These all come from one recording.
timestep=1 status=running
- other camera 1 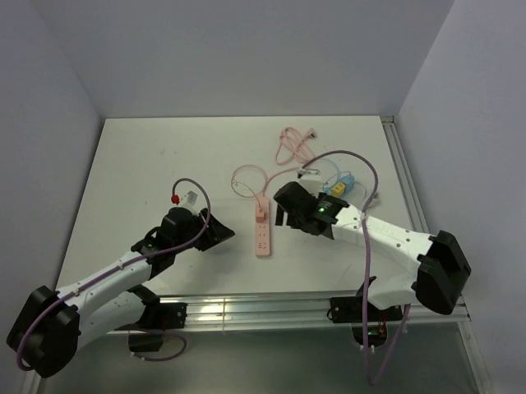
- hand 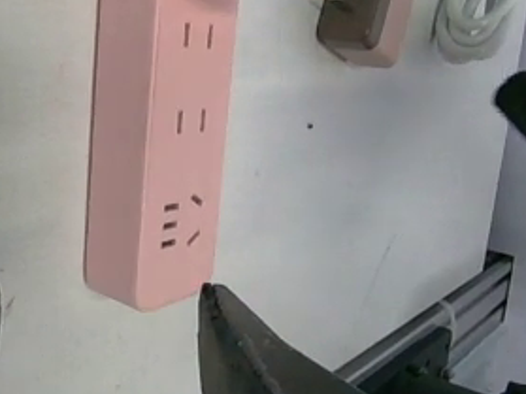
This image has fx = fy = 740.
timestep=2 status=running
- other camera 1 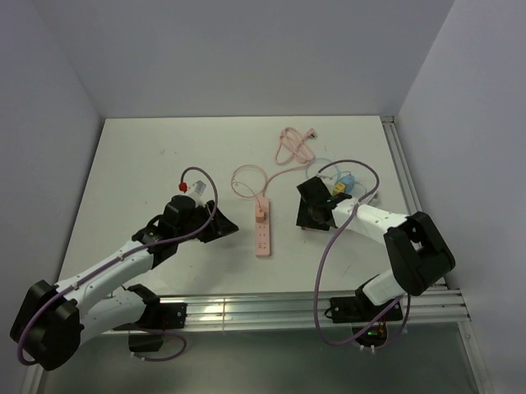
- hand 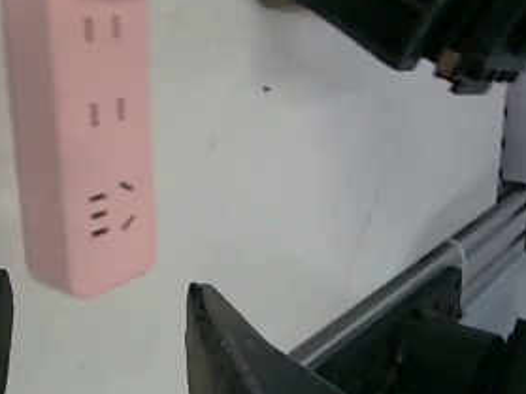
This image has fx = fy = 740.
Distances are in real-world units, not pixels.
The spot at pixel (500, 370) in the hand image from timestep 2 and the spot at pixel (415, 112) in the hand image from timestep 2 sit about seven inches from each other.
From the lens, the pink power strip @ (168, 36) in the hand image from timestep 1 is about nine inches away.
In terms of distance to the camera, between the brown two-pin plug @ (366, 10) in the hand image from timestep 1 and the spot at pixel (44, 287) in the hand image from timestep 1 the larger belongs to the brown two-pin plug @ (366, 10) in the hand image from timestep 1.
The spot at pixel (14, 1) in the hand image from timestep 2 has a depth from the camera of nine inches.
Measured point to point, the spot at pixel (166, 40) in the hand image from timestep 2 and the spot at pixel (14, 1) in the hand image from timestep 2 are three inches apart.
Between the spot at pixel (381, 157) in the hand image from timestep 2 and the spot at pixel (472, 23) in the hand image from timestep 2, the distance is eight inches.
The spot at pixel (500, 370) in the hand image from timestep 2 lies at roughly nineteen inches from the camera.
